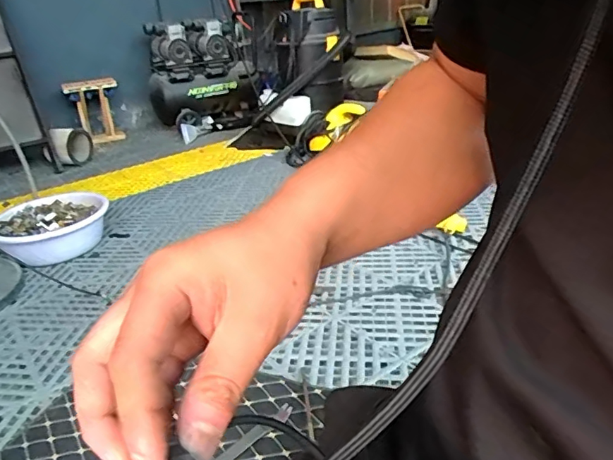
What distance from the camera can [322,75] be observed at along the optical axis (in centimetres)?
244.8

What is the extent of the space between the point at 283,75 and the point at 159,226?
1.14m

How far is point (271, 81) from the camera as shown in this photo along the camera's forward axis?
2.58m

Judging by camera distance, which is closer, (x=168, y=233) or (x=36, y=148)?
(x=168, y=233)

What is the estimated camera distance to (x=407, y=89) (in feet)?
1.24

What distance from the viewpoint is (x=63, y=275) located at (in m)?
1.46

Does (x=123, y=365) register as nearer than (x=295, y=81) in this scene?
Yes

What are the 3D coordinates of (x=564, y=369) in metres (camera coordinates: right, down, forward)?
(0.096, 0.052, 0.195)

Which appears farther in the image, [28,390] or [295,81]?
[295,81]

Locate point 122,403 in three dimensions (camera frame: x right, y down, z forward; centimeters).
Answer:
(-7.1, 6.7, 18.8)

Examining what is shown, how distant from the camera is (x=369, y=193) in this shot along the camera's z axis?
29.9 centimetres

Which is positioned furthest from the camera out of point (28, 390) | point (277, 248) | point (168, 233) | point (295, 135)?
point (295, 135)

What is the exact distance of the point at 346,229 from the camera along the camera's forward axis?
0.957 ft

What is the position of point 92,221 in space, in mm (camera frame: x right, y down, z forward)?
(-687, -26, 1566)

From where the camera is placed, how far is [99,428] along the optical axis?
203mm

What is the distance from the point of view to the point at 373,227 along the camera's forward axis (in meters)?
0.32

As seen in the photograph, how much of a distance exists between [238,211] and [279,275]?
1.65 m

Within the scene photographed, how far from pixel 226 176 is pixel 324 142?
0.45 meters

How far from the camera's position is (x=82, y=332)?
1.21 m

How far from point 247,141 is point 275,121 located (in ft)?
0.93

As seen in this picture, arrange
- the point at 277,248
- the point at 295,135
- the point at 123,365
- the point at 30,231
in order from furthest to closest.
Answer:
the point at 295,135 > the point at 30,231 > the point at 277,248 > the point at 123,365

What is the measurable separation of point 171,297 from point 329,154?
15.2cm

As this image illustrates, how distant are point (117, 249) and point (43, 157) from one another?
1247mm
